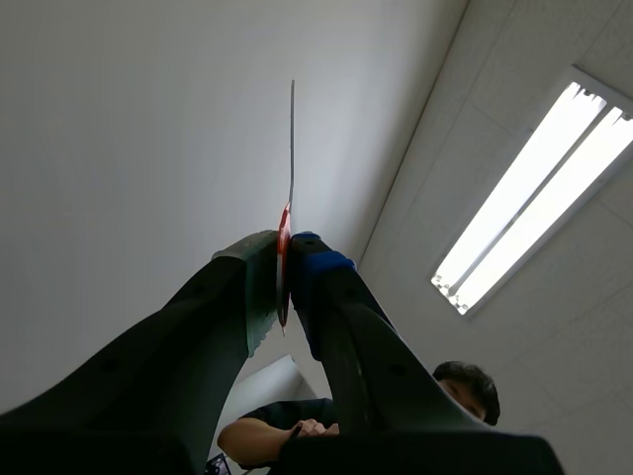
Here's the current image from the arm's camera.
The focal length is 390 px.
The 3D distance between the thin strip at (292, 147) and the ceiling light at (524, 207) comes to 1.02 m.
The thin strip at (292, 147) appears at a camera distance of 1.49 m.
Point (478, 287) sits 2.01 m from the camera.
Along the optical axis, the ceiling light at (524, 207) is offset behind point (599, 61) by 0.38 m.
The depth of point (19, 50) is 0.81 m.
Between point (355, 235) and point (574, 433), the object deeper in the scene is point (355, 235).
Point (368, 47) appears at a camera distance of 1.39 m.
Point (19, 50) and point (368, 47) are 1.04 m apart.
